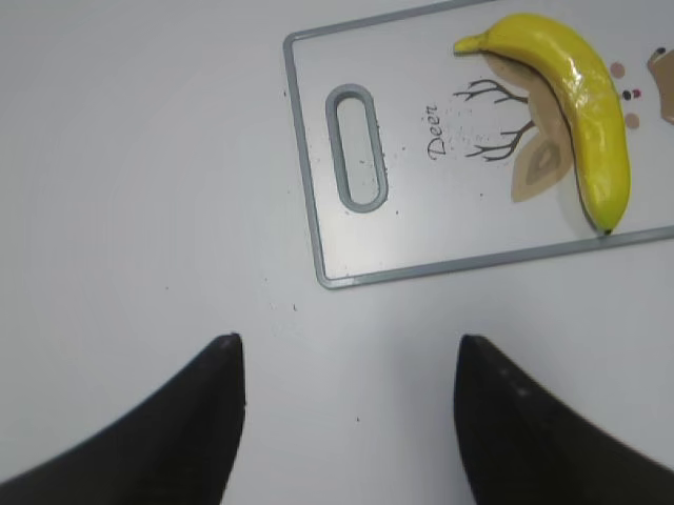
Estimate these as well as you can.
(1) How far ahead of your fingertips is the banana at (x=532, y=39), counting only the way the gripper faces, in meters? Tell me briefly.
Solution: The banana: 0.316 m.
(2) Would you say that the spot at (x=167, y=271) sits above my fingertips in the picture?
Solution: Yes.
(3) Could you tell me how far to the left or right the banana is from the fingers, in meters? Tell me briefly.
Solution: Roughly 0.140 m to the right for the banana.
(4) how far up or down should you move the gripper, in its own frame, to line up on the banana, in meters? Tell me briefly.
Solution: Should be 0.074 m up.
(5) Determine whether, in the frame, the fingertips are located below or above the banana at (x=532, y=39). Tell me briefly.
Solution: The fingertips appear below the banana at (x=532, y=39) in the frame.
